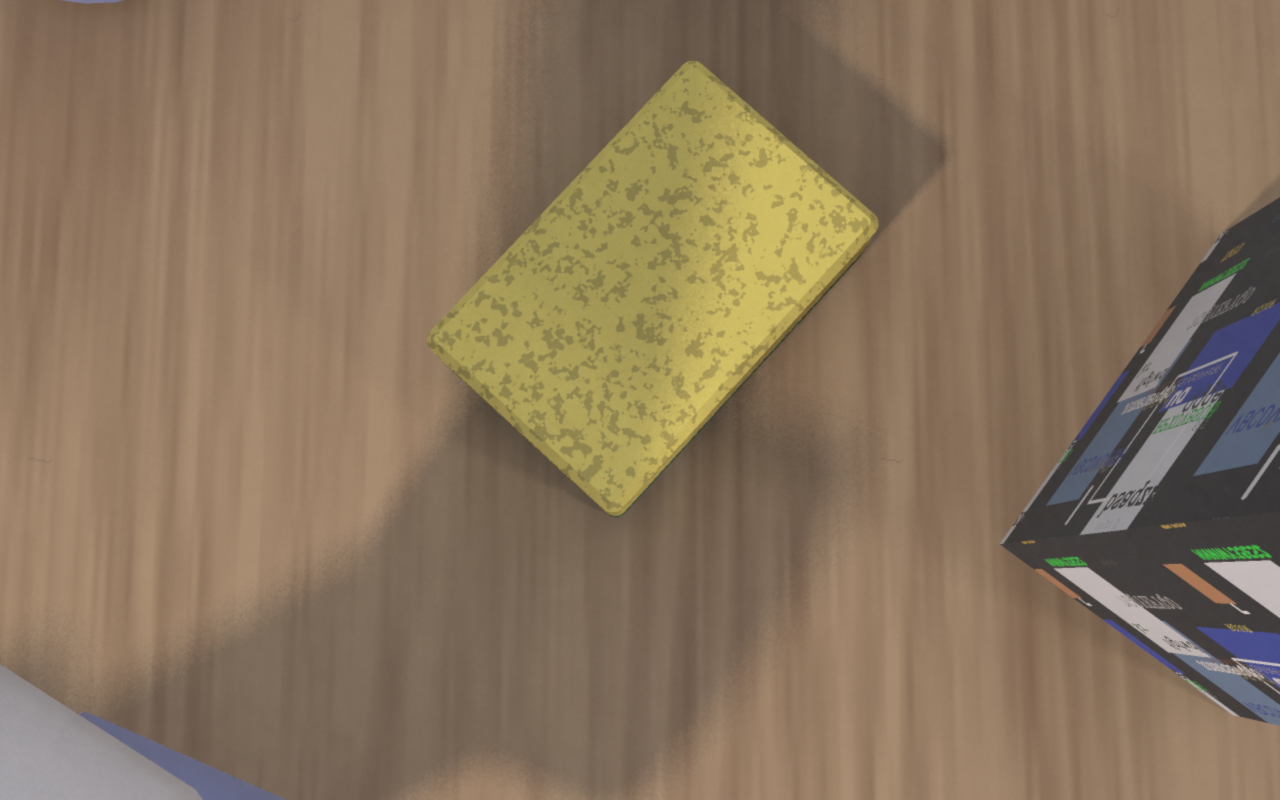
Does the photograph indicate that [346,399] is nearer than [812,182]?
No

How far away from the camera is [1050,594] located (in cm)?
31.1

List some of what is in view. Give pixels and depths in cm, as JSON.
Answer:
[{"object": "sponge", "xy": [653, 287], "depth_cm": 29.5}]

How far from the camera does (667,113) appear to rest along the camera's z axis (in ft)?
0.985

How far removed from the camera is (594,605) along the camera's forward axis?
0.312m

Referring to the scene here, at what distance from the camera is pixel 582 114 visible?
327 mm

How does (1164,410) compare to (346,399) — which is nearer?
(1164,410)

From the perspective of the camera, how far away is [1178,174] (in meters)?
0.323

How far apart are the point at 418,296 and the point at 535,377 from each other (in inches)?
1.81

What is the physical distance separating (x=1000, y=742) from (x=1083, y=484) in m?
0.068

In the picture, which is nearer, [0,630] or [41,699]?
[41,699]

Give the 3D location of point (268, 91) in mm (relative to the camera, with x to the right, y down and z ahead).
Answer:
(-89, -74, 329)

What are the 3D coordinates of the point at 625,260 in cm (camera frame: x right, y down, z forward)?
(-0.3, -3.0, 29.6)

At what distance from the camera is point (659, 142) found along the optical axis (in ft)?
0.982

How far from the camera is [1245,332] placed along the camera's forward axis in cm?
24.2

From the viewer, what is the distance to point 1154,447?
0.246m

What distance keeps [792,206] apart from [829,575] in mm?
84

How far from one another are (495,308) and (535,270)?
0.039 feet
